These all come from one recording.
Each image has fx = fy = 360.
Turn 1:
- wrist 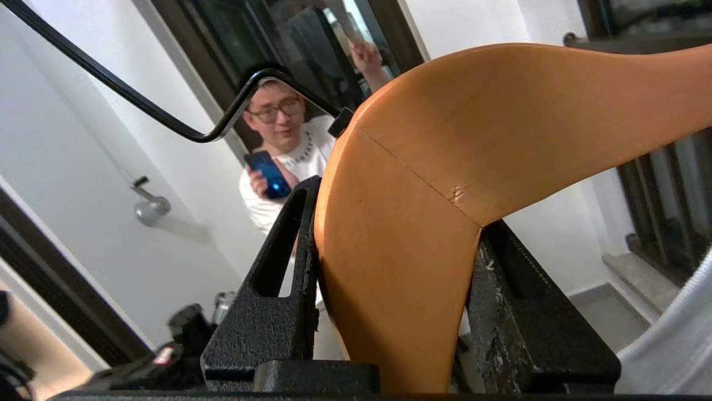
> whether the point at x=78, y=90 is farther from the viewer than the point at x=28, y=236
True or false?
true
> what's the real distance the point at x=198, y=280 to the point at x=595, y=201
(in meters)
about 1.54 meters
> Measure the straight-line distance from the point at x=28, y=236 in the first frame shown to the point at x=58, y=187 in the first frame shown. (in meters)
about 0.16 meters
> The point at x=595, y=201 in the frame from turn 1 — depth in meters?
about 1.31 meters
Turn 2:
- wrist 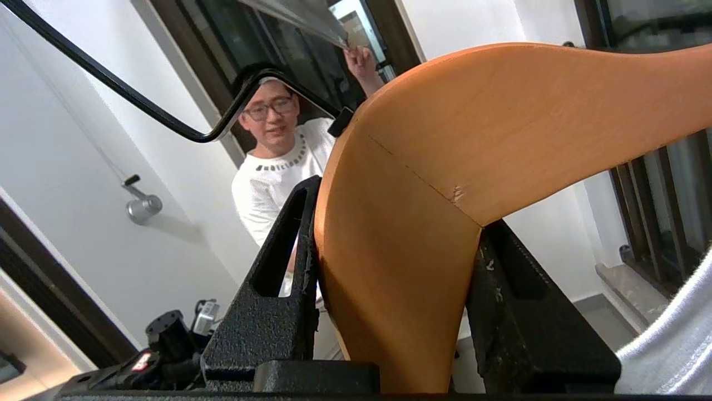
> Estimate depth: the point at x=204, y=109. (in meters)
about 1.39 meters
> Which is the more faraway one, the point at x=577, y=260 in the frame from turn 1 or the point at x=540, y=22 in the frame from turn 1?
the point at x=577, y=260 in the frame from turn 1
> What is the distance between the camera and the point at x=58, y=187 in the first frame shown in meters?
about 1.07 meters
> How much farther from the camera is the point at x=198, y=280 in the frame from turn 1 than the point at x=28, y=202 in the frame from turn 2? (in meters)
0.42 meters
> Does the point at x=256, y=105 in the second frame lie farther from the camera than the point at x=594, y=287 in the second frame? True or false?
false
